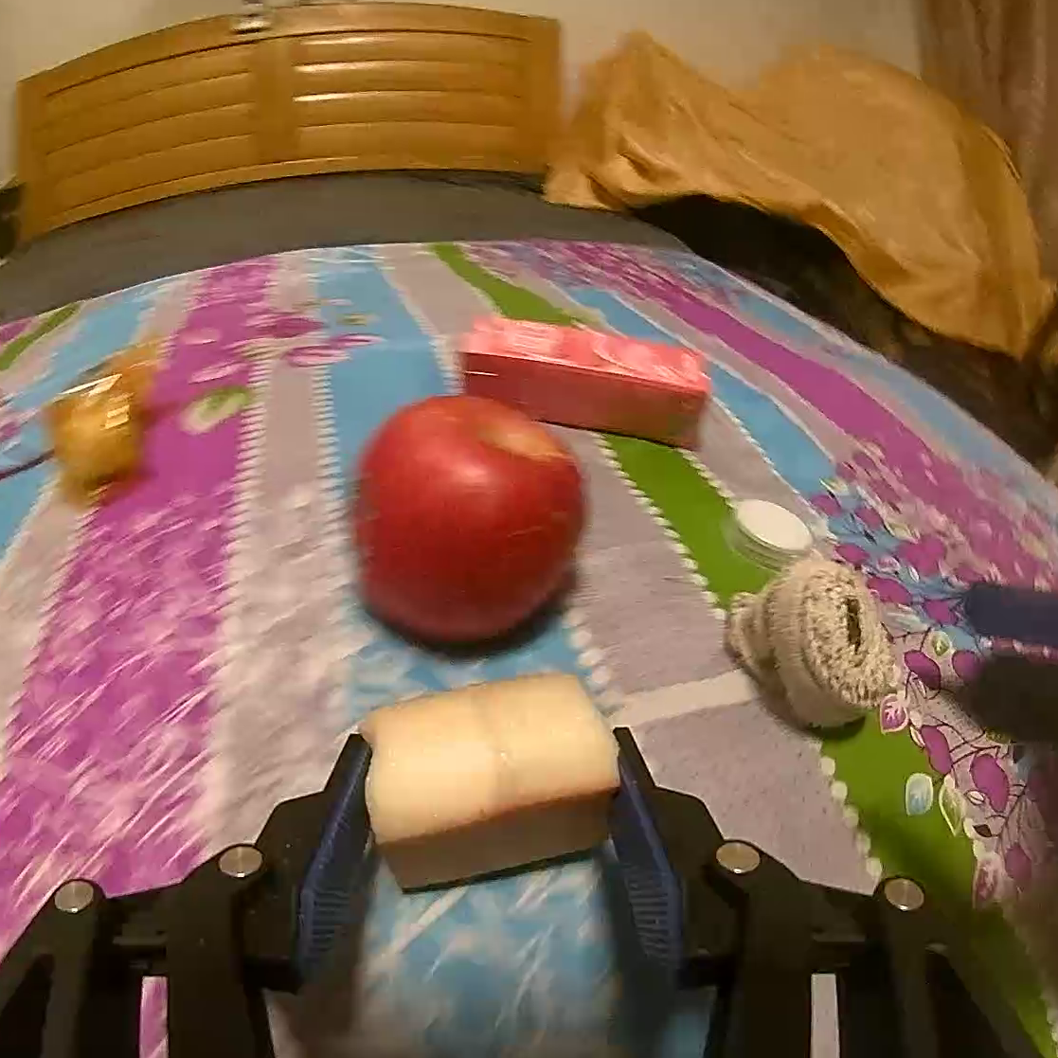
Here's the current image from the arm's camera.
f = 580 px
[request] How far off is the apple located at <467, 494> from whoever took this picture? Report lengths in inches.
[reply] About 6 inches.
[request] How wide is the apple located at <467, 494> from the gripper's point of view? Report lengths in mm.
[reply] It's about 72 millimetres across.
